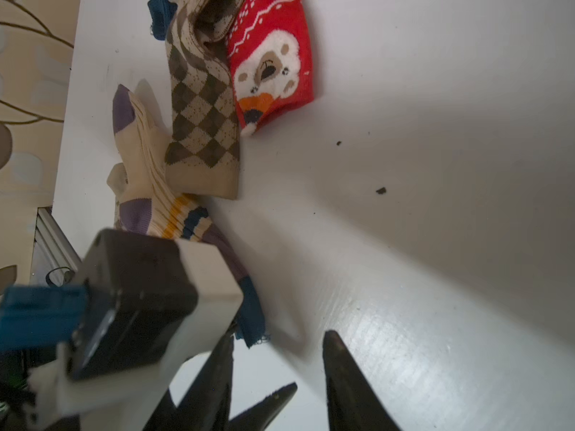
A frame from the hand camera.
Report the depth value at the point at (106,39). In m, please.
approx. 0.334 metres
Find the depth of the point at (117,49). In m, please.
approx. 0.314 metres
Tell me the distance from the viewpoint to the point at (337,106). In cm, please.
approx. 16.4 centimetres
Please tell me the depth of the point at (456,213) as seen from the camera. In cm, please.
approx. 13.7 centimetres
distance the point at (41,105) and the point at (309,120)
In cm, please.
approx. 56.9 centimetres
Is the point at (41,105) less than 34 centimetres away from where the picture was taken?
no
